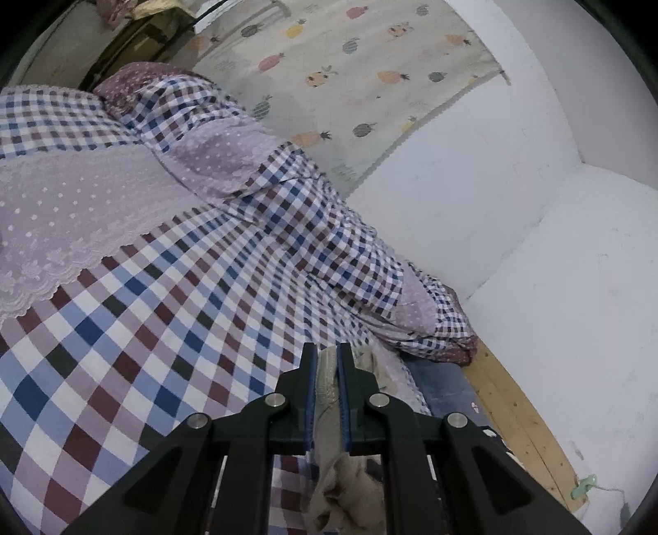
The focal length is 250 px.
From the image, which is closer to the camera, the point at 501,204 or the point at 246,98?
the point at 246,98

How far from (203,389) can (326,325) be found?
412 millimetres

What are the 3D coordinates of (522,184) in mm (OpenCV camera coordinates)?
(1323, -671, 1206)

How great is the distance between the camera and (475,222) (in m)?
1.307

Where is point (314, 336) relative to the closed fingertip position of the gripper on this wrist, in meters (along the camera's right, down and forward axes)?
(-0.021, 0.078, 0.414)

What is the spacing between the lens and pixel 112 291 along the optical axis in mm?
206

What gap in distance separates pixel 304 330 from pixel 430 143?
1.176 metres

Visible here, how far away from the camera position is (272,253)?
2.260 ft

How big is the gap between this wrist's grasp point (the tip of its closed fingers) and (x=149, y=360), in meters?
0.191

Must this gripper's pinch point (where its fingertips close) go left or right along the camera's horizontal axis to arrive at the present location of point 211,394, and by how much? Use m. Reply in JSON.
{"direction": "left", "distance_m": 0.123}

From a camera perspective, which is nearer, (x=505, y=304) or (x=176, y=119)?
(x=176, y=119)

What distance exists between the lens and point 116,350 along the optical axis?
171 mm

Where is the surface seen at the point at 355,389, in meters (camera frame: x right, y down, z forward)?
(0.011, 0.037, 0.084)

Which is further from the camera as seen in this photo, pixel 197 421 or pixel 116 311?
pixel 116 311

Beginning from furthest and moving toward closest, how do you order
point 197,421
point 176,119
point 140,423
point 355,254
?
point 355,254, point 176,119, point 140,423, point 197,421

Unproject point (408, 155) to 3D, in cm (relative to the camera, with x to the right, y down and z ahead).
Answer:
(42.7, -65.5, 111.5)

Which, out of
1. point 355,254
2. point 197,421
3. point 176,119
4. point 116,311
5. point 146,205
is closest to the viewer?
point 197,421

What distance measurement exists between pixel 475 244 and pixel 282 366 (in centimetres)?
145.7

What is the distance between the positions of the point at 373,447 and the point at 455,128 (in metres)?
1.525

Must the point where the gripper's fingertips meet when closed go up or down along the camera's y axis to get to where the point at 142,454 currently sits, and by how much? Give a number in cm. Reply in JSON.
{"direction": "down", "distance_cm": 9.5}

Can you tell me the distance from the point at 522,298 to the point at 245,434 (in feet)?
5.484

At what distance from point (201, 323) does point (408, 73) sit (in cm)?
142.4

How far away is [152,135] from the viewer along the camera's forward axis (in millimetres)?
477

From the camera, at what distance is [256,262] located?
1.888 ft

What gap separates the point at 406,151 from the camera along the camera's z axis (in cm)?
110.7

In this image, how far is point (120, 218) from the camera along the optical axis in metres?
0.279

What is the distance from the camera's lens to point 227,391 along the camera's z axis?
260 millimetres
